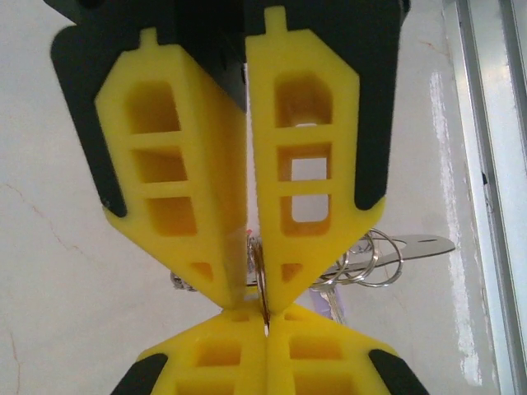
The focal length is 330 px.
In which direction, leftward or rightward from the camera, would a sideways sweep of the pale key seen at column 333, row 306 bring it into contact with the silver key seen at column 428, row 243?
rightward
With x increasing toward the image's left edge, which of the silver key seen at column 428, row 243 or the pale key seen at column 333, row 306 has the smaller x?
the silver key
